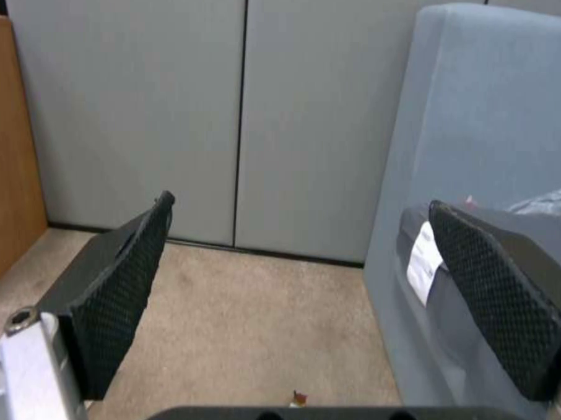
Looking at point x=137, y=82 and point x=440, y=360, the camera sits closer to point x=440, y=360.
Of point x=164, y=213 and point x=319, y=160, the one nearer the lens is point x=164, y=213.
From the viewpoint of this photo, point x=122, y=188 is 85.3 cm away.
